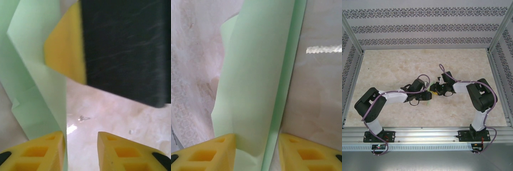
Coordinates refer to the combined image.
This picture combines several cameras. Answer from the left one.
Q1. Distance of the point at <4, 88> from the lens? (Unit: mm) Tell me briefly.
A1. Relative to the camera, the point at <4, 88> sits at a depth of 95 mm.

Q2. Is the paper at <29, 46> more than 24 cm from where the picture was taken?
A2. Nope.

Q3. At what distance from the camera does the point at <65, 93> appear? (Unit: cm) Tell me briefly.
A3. The range from the camera to the point at <65, 93> is 12.4 cm.

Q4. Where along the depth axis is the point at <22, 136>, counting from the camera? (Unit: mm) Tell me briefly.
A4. The z-distance from the camera to the point at <22, 136> is 103 mm.

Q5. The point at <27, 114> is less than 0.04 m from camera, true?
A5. Nope.

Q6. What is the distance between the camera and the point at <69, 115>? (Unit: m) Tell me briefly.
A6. The depth of the point at <69, 115> is 0.127 m.

